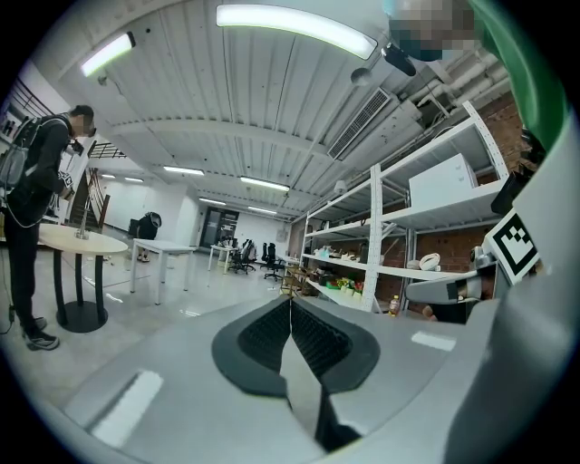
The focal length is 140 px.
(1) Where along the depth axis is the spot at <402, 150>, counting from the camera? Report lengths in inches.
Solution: 52.6 in.
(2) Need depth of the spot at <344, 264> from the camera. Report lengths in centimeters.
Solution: 140.6 cm.
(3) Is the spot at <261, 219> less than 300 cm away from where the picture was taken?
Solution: No.
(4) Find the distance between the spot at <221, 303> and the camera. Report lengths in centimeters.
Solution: 191.1 cm.
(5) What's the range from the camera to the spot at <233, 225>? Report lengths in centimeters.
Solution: 512.5 cm.
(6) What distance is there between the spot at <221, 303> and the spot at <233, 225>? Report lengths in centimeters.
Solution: 366.3 cm.
